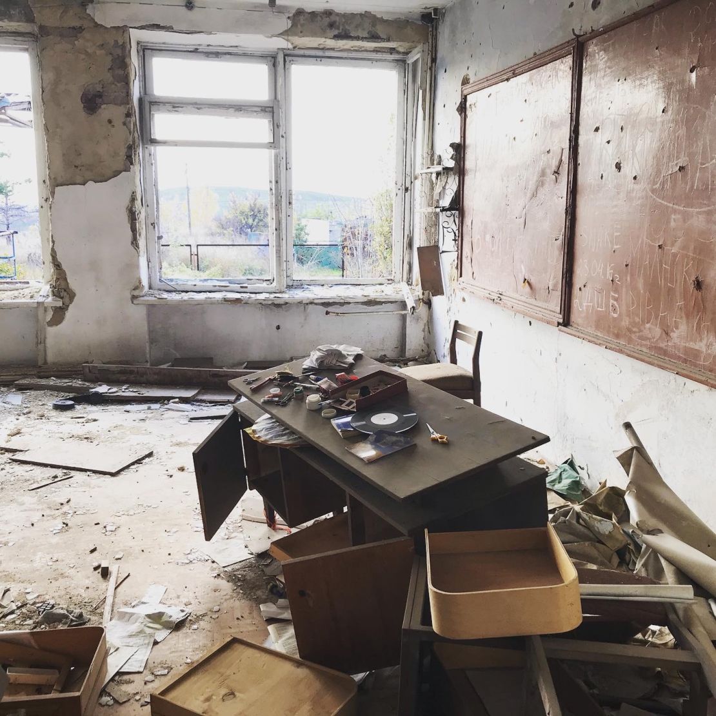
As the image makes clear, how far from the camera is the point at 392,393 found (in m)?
2.59

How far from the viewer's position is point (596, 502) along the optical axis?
274 centimetres

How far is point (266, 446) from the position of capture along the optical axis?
9.47 ft

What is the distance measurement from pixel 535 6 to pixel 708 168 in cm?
173

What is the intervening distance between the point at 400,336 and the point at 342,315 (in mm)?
554

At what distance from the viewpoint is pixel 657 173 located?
2455mm

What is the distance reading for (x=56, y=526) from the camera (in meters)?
2.94

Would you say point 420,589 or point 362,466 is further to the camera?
point 362,466

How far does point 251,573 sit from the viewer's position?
2586 mm

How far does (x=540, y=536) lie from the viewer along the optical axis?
1674mm

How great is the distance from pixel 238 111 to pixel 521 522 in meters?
4.36

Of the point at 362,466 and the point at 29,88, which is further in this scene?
the point at 29,88

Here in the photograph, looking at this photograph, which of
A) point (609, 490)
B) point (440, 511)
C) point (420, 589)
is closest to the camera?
point (420, 589)

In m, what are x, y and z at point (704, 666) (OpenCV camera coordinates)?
(0.73, 0.65, 1.36)

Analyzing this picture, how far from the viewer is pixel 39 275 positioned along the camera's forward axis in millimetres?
5480

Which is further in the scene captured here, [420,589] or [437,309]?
[437,309]

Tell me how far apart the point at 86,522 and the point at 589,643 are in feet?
7.75

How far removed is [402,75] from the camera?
5441 mm

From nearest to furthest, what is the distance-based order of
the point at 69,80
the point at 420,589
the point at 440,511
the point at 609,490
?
the point at 420,589 → the point at 440,511 → the point at 609,490 → the point at 69,80

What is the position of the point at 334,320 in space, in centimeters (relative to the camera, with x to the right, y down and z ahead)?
(-20, -33, 554)

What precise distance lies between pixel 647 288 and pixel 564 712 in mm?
1642

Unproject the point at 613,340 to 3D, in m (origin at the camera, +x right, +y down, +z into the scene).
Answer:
(1.12, -0.08, 2.81)

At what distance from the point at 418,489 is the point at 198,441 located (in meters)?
2.49
